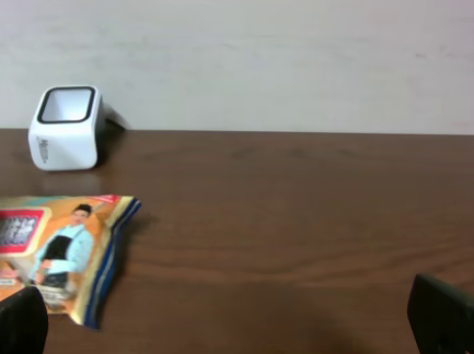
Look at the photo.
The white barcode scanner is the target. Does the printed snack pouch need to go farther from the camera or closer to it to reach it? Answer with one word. farther
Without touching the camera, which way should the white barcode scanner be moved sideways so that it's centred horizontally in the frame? right
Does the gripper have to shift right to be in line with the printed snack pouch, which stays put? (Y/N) N
